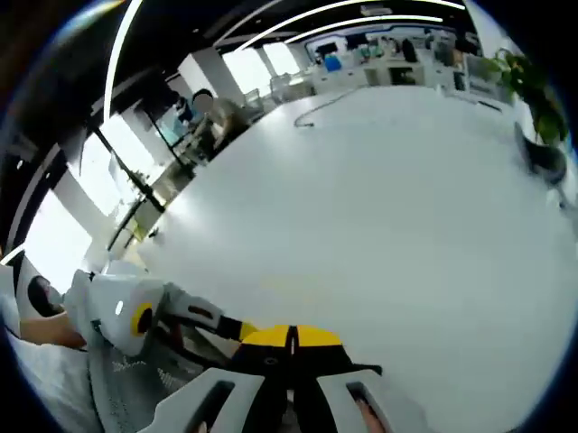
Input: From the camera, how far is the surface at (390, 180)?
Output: approx. 26.9 centimeters
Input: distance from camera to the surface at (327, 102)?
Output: approx. 71.6 centimeters
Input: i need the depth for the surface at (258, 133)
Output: approx. 75.3 centimeters
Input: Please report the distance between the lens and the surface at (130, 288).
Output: approx. 9.6 centimeters
